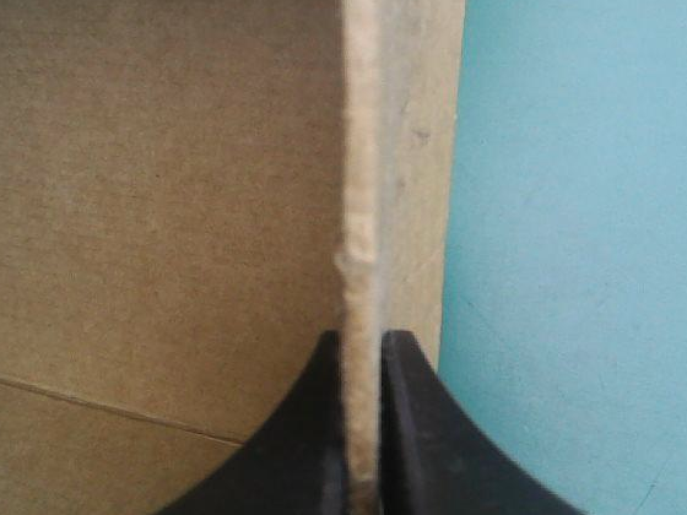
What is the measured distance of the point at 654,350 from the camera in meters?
0.33

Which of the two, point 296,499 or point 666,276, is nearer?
point 296,499

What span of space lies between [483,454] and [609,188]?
0.31 m

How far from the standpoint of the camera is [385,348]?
109 mm

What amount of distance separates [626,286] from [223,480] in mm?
319

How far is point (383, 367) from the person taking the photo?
0.10 metres

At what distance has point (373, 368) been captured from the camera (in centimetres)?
10.2

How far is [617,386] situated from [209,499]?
31.5cm

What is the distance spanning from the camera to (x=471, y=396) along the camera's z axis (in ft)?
1.14

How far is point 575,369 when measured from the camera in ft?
1.11

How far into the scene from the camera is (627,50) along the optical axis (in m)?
0.36

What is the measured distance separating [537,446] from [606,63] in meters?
0.23

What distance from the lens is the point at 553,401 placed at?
1.111 ft

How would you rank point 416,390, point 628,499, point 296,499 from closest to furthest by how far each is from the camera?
point 296,499 < point 416,390 < point 628,499

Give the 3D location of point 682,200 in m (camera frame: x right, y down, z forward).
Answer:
(0.194, -0.033, 0.343)

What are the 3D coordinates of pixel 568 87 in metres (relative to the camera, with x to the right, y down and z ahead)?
(0.140, -0.105, 0.368)

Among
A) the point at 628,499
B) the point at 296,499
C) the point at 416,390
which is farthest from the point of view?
the point at 628,499

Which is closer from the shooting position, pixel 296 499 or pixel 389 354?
pixel 296 499

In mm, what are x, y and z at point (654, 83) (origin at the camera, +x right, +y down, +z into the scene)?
(188, -105, 357)

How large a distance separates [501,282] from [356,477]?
27.2cm

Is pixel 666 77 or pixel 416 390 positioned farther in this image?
pixel 666 77

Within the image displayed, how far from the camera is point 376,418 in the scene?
10.1cm

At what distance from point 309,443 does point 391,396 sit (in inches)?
0.74
